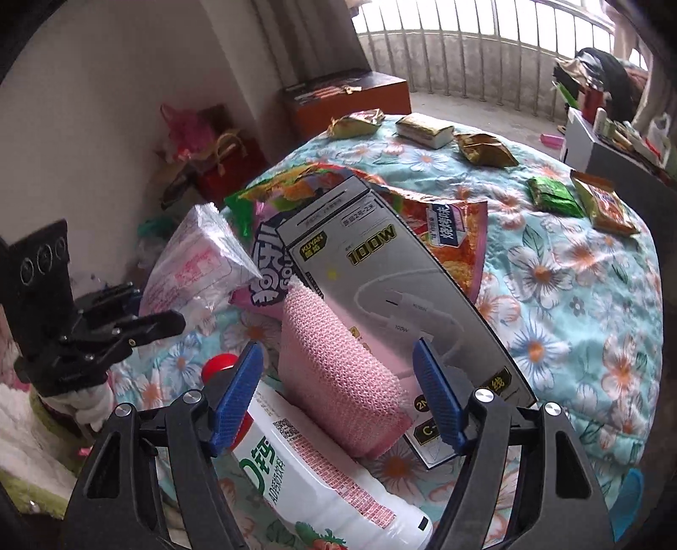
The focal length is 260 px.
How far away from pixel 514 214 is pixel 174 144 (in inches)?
58.56

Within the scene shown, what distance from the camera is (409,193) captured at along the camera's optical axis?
0.705 feet

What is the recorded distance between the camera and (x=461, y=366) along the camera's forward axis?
135 mm

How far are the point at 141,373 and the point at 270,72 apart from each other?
4.552ft

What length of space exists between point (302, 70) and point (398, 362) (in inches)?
58.08

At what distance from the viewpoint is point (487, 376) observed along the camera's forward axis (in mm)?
127

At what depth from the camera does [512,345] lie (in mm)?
164

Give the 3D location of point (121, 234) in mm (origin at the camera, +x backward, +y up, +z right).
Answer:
(-1144, 268, -1283)

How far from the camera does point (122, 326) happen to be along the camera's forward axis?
128 mm

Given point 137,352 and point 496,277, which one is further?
point 137,352

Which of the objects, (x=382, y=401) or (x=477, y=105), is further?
(x=477, y=105)

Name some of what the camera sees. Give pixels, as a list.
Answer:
- pink mesh sponge [334, 372]

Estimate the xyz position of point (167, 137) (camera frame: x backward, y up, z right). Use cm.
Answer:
(-107.7, 80.2, -95.2)

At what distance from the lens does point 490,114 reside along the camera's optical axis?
4.409ft

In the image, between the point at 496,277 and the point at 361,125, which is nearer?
the point at 496,277

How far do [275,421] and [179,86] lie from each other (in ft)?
5.036

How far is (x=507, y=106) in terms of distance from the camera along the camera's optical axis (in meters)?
1.397

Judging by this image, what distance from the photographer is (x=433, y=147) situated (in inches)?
12.67
